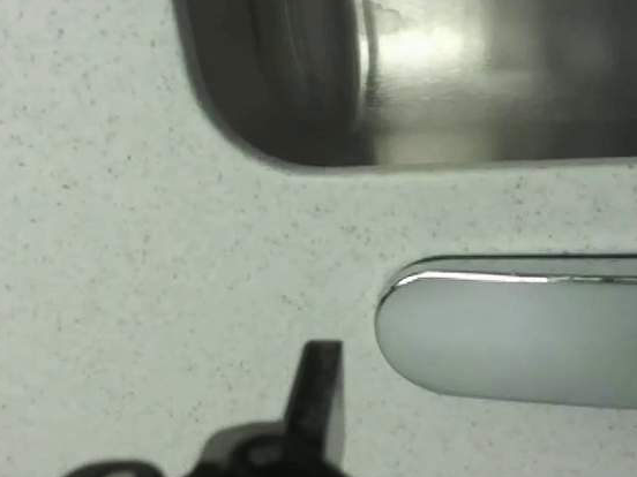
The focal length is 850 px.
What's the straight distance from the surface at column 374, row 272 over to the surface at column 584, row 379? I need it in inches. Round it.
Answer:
That's roughly 4 inches.
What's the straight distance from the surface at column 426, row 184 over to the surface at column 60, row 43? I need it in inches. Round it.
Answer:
That's roughly 6 inches.
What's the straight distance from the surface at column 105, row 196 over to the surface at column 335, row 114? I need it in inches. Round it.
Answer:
That's roughly 5 inches.
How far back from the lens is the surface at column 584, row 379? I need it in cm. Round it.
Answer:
Looks like 31 centimetres.
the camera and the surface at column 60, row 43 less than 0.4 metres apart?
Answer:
Yes
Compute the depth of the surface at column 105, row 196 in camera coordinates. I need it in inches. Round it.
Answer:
The surface at column 105, row 196 sits about 14 inches away.
